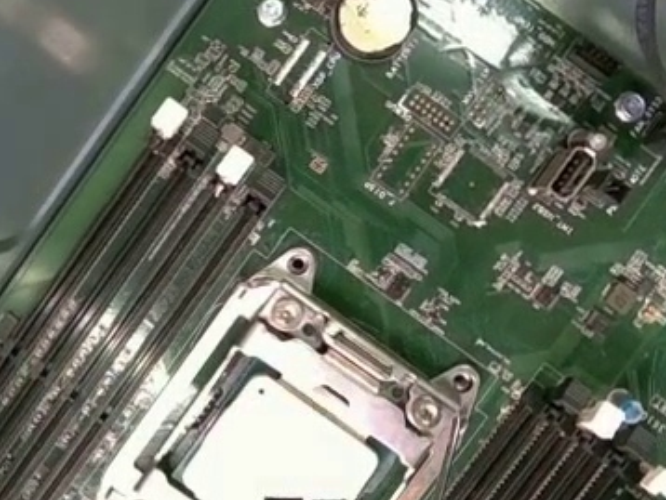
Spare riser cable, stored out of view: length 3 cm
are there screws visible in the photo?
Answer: Yes, several.
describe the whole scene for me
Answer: A green circuit board is seen from above at an angle, with a metal-framed processor socket at the bottom centre. Dark memory slots with white clips run along the left, and more slots sit at the lower right. A round coin cell and assorted small connectors are near the top.
How far does the camera sit from the cpu seen at (272, 443)?
Answer: It's about 7.9 inches away.
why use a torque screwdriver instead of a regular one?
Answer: It limits the tightening force so fasteners and parts don't get damaged.
Looking at this photo, what's the depth of the spot at pixel (588, 441)?
Answer: Somewhere near 8.2 inches.
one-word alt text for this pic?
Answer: Motherboard
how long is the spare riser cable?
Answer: 3 cm
